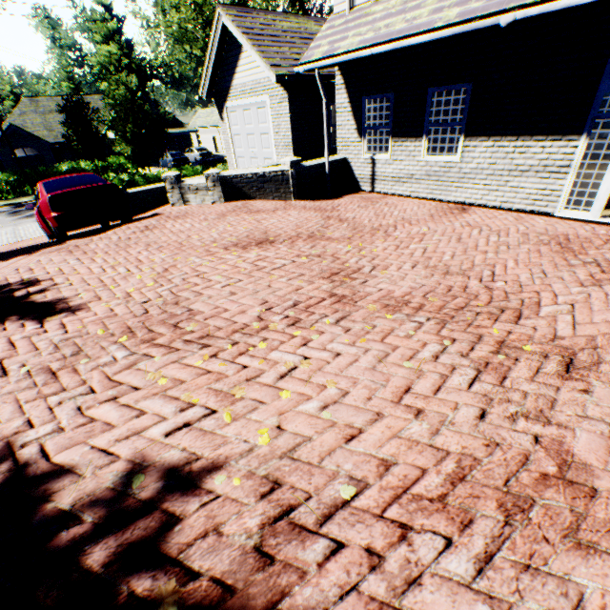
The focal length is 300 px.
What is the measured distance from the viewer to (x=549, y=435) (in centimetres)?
233

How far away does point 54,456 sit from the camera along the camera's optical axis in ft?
7.69

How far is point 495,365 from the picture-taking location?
118 inches

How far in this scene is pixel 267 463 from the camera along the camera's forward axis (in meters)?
2.23

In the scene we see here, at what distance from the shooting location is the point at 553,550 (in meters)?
1.73

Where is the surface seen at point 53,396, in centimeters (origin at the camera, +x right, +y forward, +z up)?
(-238, 289, -86)

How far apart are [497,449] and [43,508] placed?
3177mm

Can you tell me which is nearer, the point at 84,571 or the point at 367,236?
the point at 84,571

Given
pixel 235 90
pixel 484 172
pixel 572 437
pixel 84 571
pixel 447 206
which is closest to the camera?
pixel 84 571

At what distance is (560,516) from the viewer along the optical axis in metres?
1.87

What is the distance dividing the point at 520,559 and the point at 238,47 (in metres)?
15.4

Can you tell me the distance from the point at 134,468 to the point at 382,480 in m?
1.78

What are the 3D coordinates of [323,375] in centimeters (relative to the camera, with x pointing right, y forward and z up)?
(18, 296, -68)

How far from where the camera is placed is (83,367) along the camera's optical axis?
10.5ft

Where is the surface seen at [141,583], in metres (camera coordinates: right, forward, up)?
(-0.90, 1.68, -1.53)

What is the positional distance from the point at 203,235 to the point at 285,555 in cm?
606

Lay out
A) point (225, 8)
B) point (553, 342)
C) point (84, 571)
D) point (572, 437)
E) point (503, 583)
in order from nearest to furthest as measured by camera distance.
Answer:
point (503, 583)
point (84, 571)
point (572, 437)
point (553, 342)
point (225, 8)

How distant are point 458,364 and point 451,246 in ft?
11.0

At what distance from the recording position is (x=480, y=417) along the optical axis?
8.16 feet

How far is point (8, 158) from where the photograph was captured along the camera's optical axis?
2945cm

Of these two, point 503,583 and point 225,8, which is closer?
point 503,583

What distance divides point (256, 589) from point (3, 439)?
2.43 m

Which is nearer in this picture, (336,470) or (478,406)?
(336,470)
